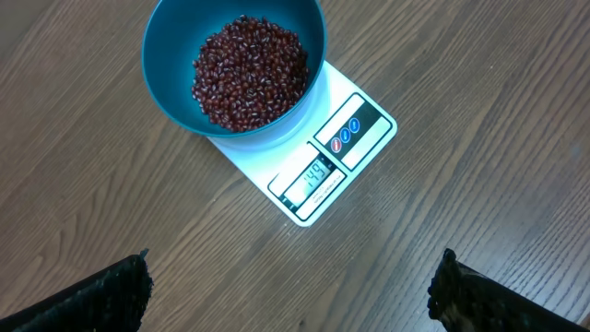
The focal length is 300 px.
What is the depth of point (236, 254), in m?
0.336
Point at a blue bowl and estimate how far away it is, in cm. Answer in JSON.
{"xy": [187, 19], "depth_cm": 30.3}
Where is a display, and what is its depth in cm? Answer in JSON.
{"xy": [316, 173], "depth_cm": 32.1}
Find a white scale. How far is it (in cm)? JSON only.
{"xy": [301, 160], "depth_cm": 32.1}
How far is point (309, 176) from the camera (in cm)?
32.1
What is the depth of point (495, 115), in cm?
32.1
